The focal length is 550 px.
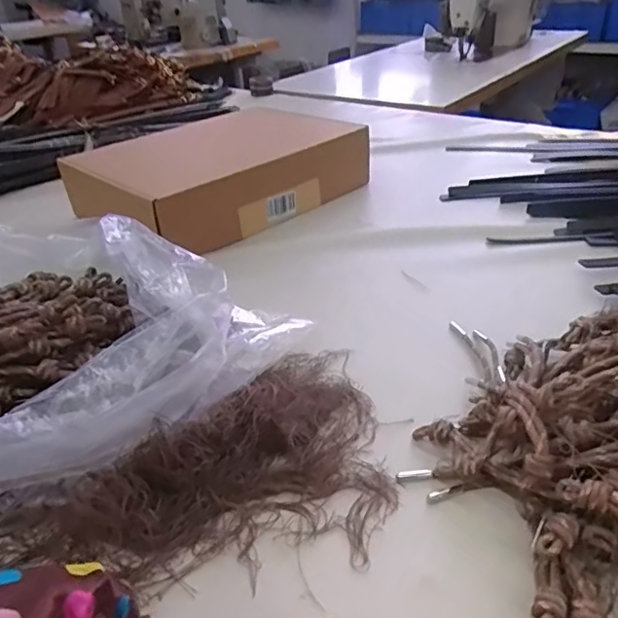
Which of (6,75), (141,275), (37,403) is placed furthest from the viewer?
(6,75)

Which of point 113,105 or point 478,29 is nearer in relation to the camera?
point 113,105

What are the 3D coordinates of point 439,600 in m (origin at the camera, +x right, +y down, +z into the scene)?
(0.073, 0.163, 0.307)

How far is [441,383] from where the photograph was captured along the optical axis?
501 mm

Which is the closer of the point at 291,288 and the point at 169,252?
the point at 169,252

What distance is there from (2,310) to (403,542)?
13.52 inches

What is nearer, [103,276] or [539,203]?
[103,276]

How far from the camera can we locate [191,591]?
0.313 meters

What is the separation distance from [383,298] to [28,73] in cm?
140.1

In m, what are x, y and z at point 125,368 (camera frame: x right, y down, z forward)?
(-0.119, 0.038, 0.355)

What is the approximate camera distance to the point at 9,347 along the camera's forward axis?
0.393 meters

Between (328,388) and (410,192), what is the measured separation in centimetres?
43.7

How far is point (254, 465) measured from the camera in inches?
14.56

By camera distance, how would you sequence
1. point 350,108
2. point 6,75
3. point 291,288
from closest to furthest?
point 291,288
point 350,108
point 6,75

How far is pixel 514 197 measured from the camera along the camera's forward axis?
2.464ft

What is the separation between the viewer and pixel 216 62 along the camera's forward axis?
223.6cm

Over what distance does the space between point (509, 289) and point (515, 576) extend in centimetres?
32.1

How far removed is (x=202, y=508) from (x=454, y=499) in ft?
0.537

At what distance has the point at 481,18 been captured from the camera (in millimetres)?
1600

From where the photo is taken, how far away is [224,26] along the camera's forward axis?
239.9 cm

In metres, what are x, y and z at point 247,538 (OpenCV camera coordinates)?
(-0.038, 0.142, 0.341)

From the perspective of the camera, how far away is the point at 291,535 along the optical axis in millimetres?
339

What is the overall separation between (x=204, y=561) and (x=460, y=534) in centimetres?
15.8
